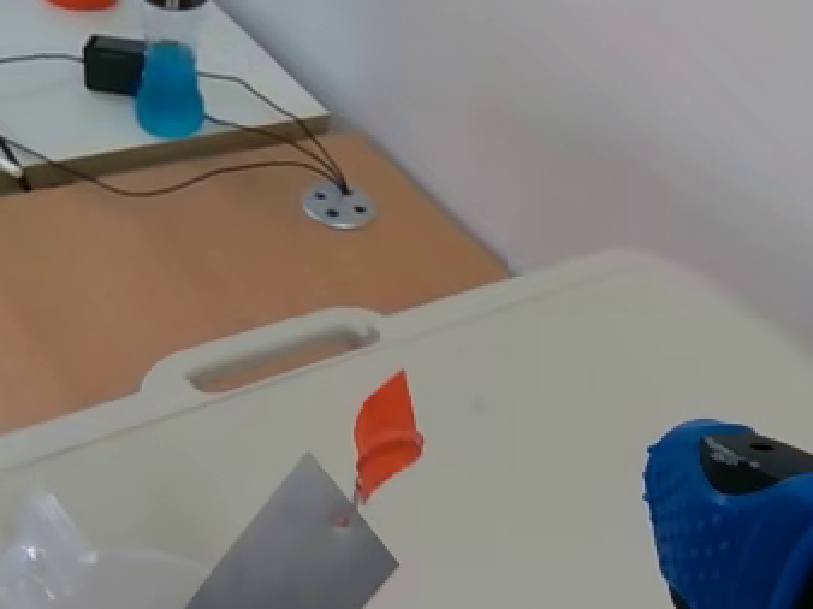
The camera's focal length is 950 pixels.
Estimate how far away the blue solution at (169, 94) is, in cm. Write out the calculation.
True size ≈ 9.1 cm
Edges: (169, 42), (169, 138)
Size in the image = 138 - 42 = 96 px
Distance = focal length * true size / size in the image = 950 * 9.1 / 96 = 90.1 cm
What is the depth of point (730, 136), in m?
0.671
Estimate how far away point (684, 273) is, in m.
0.559
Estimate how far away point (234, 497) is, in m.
0.393
